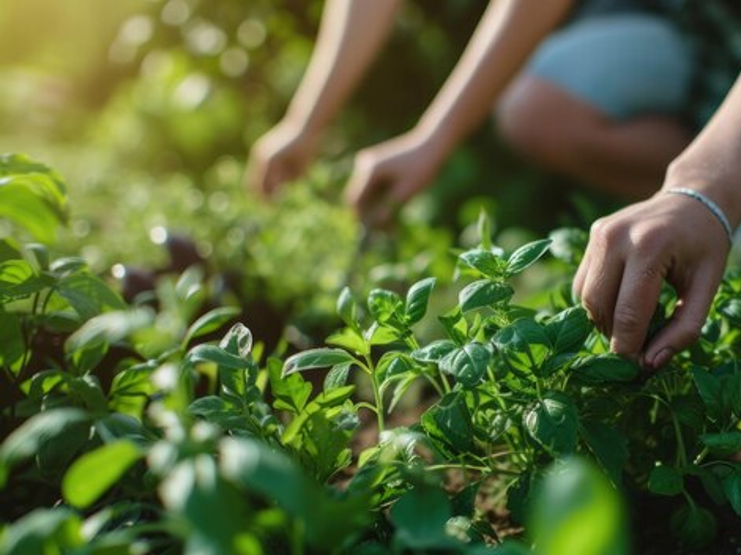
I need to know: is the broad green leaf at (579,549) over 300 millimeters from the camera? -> Yes
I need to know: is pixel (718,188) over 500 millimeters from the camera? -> Yes
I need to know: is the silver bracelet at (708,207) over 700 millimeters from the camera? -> Yes
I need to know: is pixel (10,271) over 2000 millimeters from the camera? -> No
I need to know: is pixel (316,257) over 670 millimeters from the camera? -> Yes
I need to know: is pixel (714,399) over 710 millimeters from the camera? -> Yes
